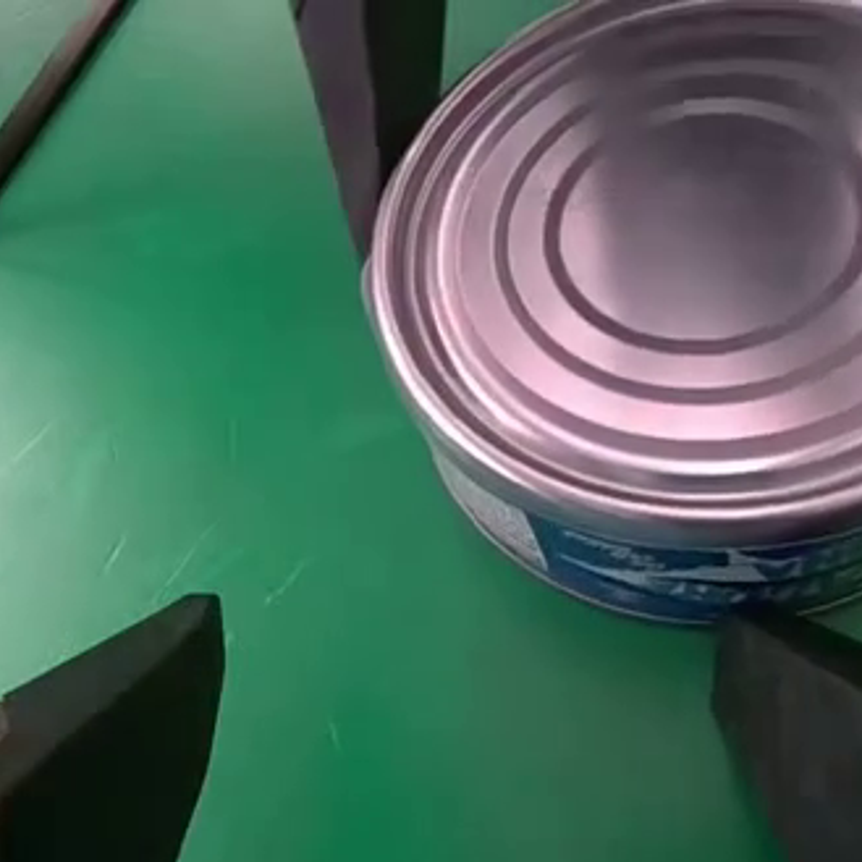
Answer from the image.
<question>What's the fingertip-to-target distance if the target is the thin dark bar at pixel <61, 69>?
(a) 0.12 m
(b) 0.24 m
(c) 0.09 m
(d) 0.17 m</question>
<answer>d</answer>
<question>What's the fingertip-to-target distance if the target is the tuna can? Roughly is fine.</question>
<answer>0.05 m.</answer>
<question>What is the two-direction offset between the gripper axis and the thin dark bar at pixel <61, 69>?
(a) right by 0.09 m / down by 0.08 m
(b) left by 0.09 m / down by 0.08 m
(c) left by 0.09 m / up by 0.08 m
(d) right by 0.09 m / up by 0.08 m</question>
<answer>c</answer>
